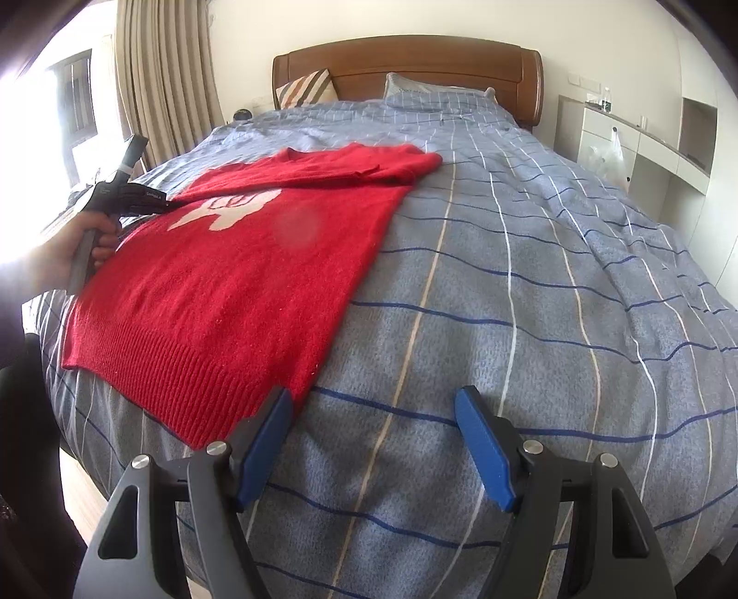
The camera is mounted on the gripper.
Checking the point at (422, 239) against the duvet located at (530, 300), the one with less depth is the duvet located at (530, 300).
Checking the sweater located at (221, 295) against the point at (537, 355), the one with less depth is the point at (537, 355).
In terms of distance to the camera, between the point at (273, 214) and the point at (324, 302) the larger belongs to the point at (273, 214).
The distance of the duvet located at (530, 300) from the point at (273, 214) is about 201 millimetres.
